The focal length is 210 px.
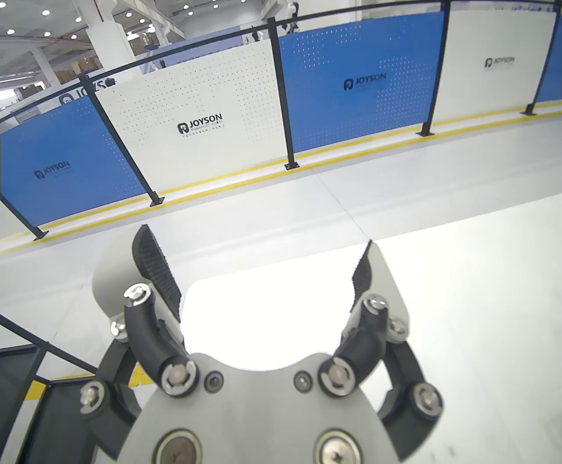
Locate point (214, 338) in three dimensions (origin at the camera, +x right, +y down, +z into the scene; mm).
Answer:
(-94, 187, 376)

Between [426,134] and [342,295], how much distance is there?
2.374 meters

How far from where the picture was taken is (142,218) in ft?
6.624

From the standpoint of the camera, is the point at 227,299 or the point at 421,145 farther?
the point at 421,145

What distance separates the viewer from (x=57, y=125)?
161.1 cm

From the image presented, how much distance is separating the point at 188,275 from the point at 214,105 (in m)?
1.364

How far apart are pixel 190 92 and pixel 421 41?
1.934 m

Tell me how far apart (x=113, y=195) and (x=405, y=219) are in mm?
2585

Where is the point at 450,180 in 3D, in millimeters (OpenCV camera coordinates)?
(1347, -399, 1471)

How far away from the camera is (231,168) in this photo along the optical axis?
2.085m

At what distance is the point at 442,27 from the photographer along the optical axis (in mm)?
1512

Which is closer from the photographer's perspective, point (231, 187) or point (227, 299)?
point (227, 299)

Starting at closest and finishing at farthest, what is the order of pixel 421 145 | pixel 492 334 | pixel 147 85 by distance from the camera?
pixel 492 334 < pixel 147 85 < pixel 421 145

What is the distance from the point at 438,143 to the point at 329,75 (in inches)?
45.41

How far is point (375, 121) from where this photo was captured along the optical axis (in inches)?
77.06

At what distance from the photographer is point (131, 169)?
1.947 m

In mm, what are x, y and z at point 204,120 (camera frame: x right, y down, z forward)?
(-526, -969, 1757)

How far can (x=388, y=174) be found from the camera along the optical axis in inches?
65.49

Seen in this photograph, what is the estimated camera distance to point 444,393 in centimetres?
25.3

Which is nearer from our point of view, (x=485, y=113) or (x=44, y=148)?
(x=44, y=148)

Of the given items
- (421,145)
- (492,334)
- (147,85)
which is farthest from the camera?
(421,145)

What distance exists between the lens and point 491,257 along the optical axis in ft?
1.195

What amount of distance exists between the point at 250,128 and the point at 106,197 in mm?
1612
